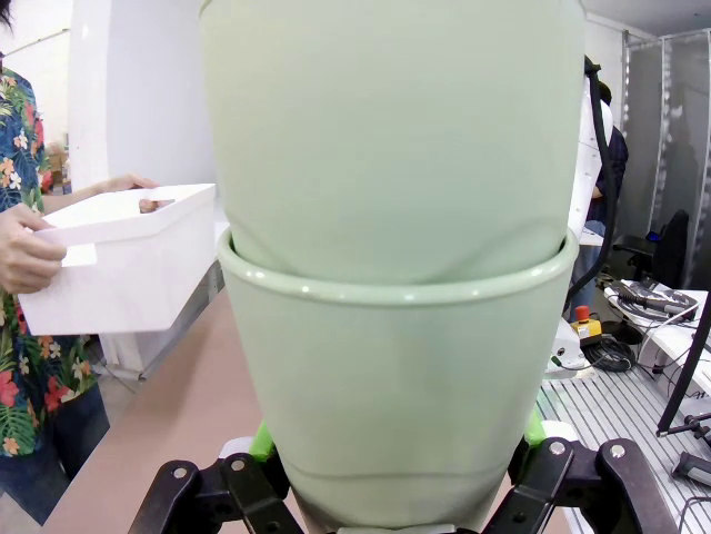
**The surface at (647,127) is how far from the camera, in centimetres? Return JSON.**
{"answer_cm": 306.7}

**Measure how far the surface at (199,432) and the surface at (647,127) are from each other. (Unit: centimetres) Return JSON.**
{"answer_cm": 434.4}

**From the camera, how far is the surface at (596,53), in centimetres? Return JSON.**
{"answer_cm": 318.5}

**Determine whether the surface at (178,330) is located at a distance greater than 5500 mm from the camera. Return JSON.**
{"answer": false}

